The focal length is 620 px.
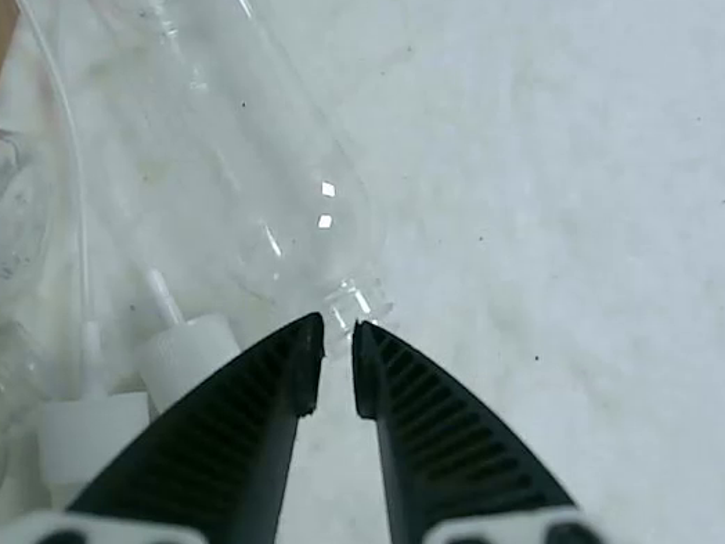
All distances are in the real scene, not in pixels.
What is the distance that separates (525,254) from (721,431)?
0.075 metres

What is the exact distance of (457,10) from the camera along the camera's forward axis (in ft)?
0.716

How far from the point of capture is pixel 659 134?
0.213 metres

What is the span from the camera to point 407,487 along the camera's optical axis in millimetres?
91

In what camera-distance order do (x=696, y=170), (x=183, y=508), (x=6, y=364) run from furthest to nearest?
(x=696, y=170), (x=6, y=364), (x=183, y=508)

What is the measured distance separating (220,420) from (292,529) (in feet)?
0.204

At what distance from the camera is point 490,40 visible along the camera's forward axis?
0.215m

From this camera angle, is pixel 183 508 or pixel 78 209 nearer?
pixel 183 508

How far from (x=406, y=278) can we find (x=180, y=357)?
66mm

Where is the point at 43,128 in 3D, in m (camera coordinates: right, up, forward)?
(-0.090, 0.041, 0.178)

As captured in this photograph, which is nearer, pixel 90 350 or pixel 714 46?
pixel 90 350

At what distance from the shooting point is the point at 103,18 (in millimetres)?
193

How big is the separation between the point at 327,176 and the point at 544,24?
102 mm

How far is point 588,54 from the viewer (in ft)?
0.723

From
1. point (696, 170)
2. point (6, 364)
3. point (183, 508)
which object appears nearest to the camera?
point (183, 508)

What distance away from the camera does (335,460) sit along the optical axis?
0.160 m

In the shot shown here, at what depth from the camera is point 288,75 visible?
19.8 centimetres

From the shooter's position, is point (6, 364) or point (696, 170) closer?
point (6, 364)

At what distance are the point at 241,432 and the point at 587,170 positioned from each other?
0.149m

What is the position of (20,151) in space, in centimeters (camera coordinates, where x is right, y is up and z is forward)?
(-9.5, 3.3, 17.4)

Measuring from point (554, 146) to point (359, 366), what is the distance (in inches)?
4.55

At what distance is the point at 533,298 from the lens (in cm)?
18.4

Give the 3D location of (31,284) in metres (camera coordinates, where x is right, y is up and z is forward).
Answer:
(-0.086, -0.003, 0.163)
